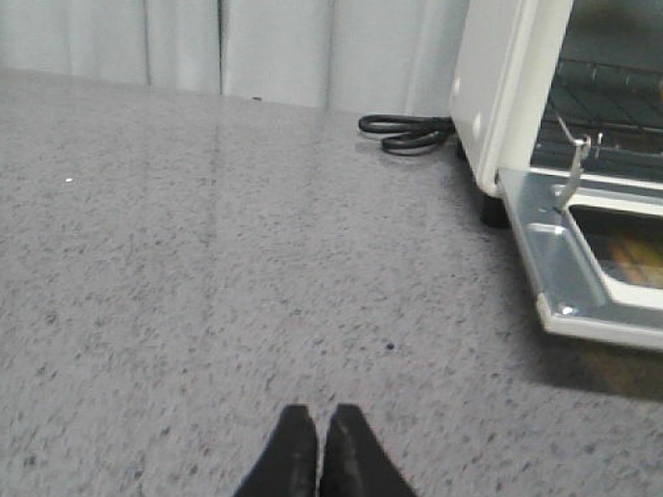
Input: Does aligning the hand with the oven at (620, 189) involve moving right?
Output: Yes
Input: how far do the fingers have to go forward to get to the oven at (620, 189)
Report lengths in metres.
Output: I'd say 0.265 m.
